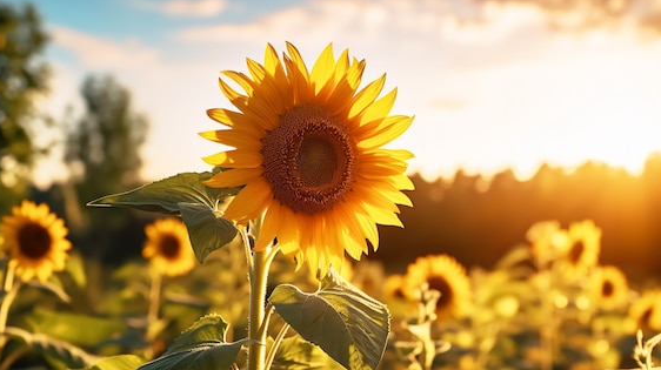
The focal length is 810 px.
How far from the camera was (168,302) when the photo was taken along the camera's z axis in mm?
3629

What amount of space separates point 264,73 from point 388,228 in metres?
14.3

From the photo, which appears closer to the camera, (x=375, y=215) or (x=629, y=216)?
(x=375, y=215)

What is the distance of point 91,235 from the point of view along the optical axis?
112 feet

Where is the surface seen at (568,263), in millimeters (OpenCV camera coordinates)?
(1736, 574, 5900)

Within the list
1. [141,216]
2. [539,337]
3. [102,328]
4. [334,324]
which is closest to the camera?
[334,324]

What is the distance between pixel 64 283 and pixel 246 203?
6895 mm

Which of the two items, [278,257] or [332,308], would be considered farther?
[278,257]

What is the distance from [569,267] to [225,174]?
15.4 feet

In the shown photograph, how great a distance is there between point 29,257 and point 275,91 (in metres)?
2.21

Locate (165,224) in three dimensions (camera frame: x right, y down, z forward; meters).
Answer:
(-1.09, 0.26, 5.34)

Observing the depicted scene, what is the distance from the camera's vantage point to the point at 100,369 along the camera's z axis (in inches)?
72.4

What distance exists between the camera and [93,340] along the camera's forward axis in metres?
2.94

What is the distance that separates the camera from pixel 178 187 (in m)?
1.71

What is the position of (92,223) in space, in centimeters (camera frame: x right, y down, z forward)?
(-991, 161, 3372)

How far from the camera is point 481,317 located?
464 centimetres

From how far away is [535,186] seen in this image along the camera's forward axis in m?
14.7

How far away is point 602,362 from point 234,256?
2.33 m

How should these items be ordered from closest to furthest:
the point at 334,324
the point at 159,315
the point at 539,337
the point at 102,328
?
the point at 334,324 < the point at 102,328 < the point at 159,315 < the point at 539,337

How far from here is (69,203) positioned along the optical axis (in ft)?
73.0

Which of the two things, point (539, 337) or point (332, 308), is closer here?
point (332, 308)

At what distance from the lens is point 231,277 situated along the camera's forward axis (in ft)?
14.4

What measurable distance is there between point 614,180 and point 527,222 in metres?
1.71
